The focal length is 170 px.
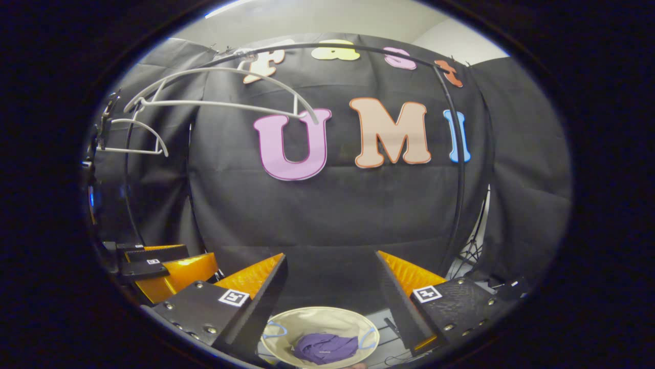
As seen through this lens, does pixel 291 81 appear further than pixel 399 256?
No

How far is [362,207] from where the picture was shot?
0.606 meters

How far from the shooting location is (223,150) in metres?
0.540

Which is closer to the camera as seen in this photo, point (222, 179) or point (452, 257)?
point (222, 179)

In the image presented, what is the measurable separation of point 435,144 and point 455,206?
350mm

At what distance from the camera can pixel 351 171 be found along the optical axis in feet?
1.955

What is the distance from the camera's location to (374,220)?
0.611 meters

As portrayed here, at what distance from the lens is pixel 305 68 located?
535mm

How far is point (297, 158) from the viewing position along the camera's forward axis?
592 millimetres

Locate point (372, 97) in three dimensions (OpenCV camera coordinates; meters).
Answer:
(0.176, -0.414, 0.548)

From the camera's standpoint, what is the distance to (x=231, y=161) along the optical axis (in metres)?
0.553

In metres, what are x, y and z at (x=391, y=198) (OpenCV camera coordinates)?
(0.247, 0.042, 0.607)

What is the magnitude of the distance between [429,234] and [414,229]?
0.343 feet

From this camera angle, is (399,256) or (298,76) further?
(399,256)

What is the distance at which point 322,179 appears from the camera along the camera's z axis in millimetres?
594

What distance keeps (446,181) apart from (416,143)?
0.246m

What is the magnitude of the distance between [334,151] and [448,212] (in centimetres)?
61.9

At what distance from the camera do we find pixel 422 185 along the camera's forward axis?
60.3 cm

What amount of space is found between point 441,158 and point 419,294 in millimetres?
732

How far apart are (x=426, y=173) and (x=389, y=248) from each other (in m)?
0.390

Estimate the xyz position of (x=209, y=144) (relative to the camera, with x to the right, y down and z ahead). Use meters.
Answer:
(-0.492, -0.206, 0.525)
